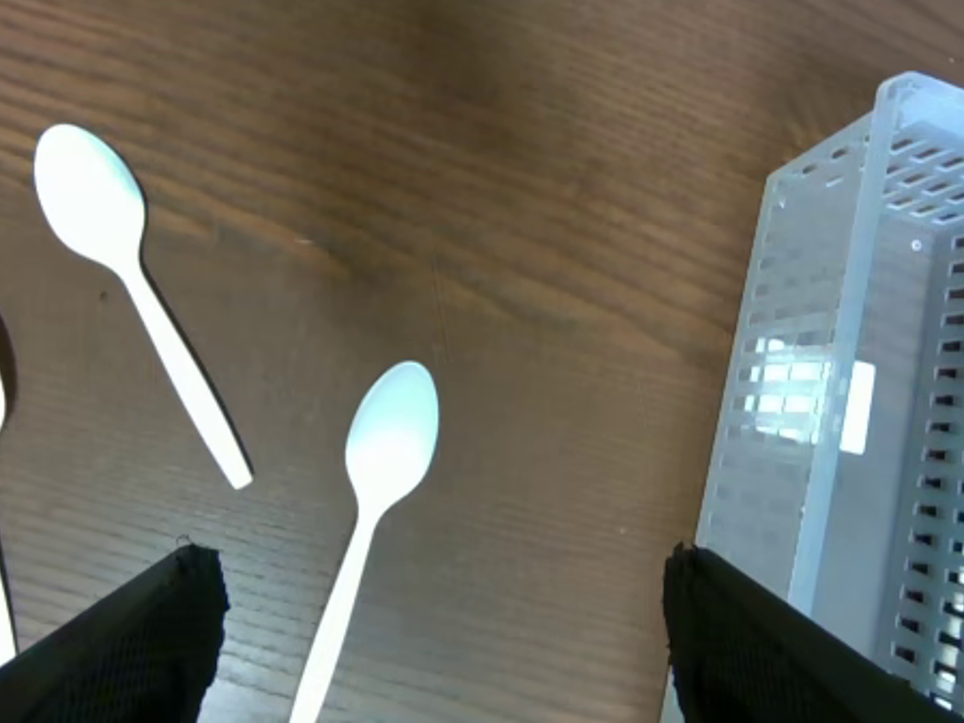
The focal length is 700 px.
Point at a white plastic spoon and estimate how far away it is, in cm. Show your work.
Position in the image: (391, 443)
Edges: (332, 679), (411, 362)
Size in pixels = √((411 - 332)² + (679 - 362)²) = 327 px
Real size ≈ 13.9 cm
Distance from the camera = focal length · real size / size in pixels = 700 · 13.9 / 327 = 29.8 cm
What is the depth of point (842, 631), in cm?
33.6
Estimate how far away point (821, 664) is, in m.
0.06
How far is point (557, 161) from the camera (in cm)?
32.9
